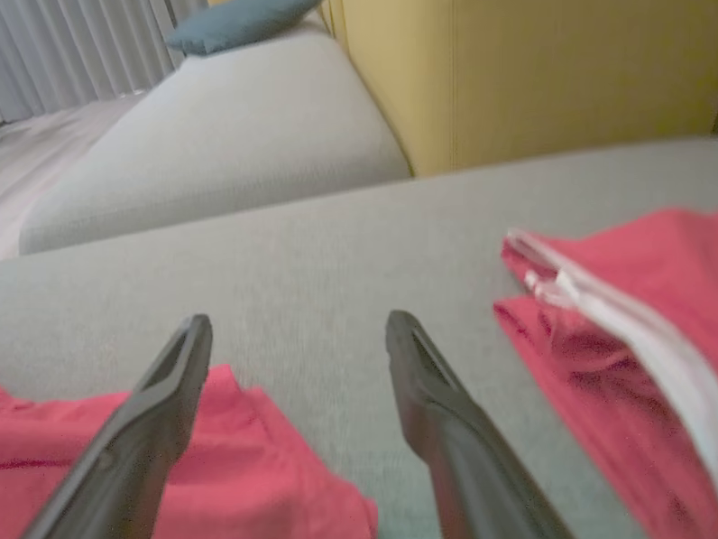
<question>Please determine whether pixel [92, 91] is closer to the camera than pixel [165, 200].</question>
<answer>no</answer>
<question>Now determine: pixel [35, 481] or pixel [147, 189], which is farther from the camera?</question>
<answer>pixel [147, 189]</answer>
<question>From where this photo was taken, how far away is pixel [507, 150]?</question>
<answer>50.6 centimeters</answer>
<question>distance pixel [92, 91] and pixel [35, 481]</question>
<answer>409.1 centimeters</answer>
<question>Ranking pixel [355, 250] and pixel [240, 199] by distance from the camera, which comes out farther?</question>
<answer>pixel [240, 199]</answer>
